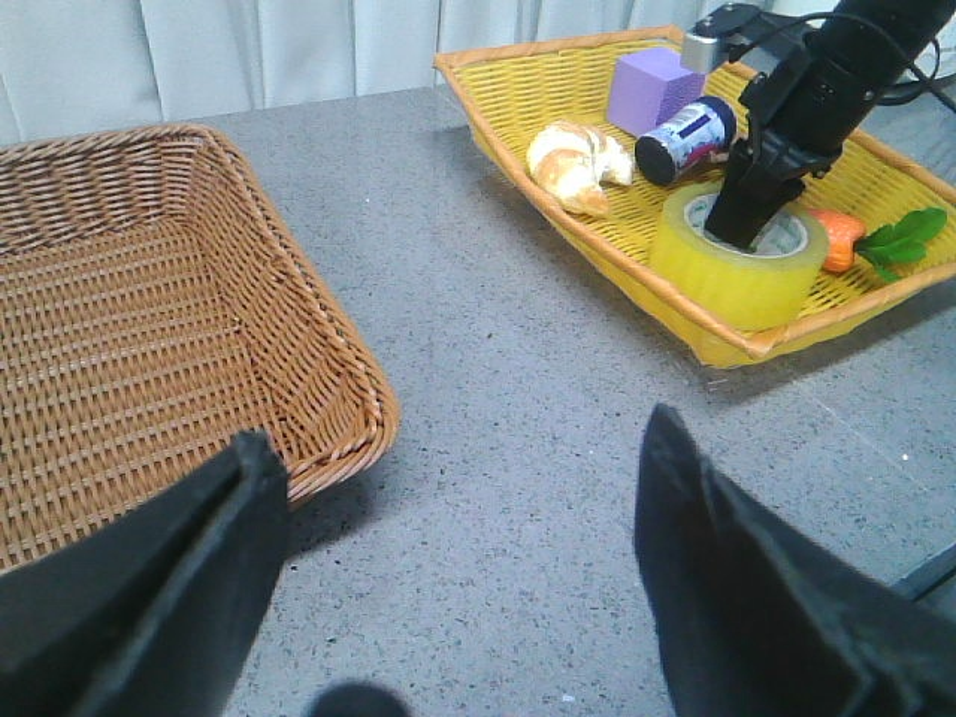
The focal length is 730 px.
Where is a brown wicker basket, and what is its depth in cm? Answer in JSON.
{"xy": [171, 321], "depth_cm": 44.5}
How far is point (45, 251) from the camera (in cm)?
49.0
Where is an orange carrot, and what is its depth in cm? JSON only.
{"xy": [844, 230], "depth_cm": 53.0}
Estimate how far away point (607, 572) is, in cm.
35.0
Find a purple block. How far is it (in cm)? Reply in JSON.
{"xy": [652, 85], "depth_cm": 64.1}
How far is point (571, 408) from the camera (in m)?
0.432
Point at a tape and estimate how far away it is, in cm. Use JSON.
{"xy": [758, 290], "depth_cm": 46.1}
